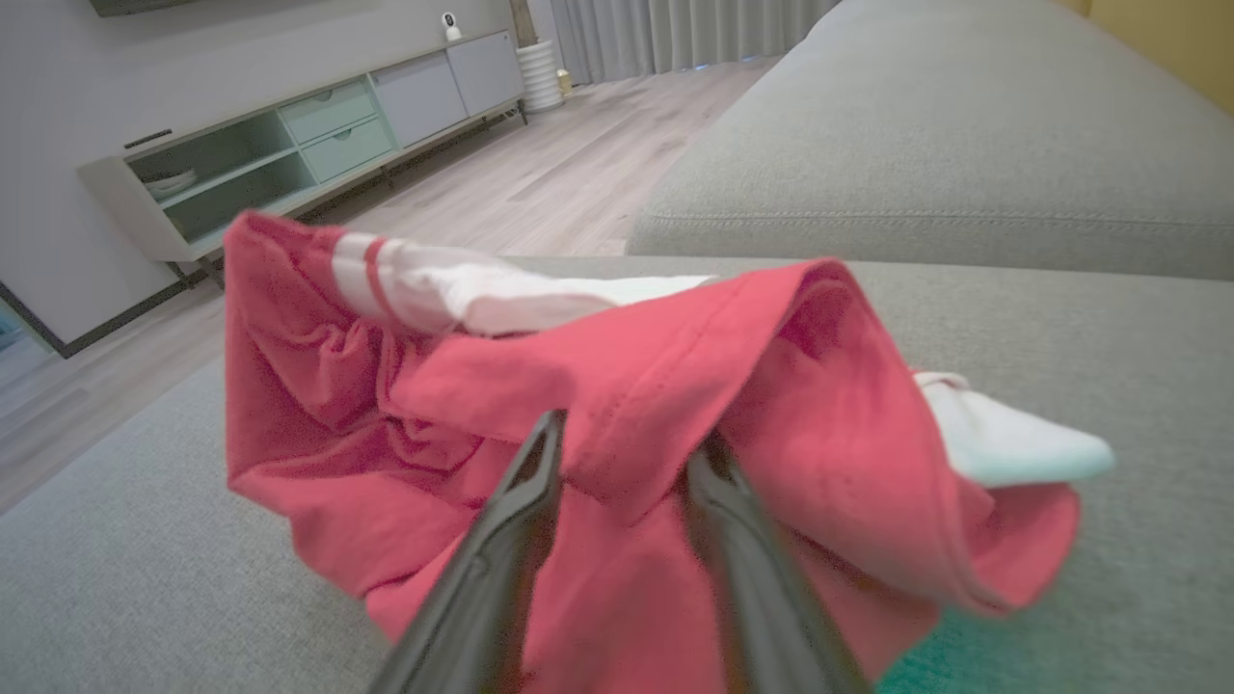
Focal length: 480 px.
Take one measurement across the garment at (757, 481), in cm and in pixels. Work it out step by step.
True size ≈ 24.2 cm
Opposite edges: (227, 439), (1078, 507)
Apparent size = √((1078 - 227)² + (507 - 439)²) = 854 px
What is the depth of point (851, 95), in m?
0.540
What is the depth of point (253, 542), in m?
0.196
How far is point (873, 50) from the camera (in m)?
0.711
